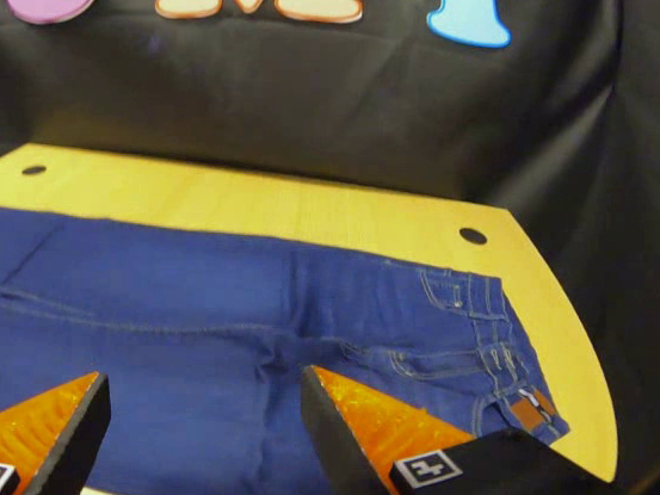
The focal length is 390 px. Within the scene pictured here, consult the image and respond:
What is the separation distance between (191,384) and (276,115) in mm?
473

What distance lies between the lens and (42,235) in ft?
1.264

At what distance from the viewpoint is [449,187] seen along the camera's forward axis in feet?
2.281

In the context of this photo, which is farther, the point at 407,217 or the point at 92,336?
the point at 407,217

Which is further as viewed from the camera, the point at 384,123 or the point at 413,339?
the point at 384,123

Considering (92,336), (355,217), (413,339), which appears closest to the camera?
(92,336)

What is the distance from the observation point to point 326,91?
1.851 feet

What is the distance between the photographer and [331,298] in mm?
434

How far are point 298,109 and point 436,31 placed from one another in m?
0.283

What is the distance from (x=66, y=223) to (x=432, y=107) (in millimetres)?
604

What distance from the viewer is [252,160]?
2.054ft

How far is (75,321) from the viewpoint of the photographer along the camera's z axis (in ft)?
1.001

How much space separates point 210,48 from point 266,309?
0.447m

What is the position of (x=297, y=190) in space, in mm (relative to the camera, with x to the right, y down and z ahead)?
(-52, -108, 637)

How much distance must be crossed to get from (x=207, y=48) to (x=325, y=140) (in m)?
0.256

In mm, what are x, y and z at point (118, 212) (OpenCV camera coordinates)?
(-291, -52, 471)

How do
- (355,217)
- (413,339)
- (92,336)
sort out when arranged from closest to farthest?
(92,336)
(413,339)
(355,217)

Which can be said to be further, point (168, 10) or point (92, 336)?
point (168, 10)

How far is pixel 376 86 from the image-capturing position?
56.8 centimetres

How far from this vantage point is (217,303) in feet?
1.257

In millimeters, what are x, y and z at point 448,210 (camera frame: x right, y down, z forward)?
(223, -70, 688)

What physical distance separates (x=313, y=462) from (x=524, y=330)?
33.0 centimetres

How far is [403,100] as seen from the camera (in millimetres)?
586
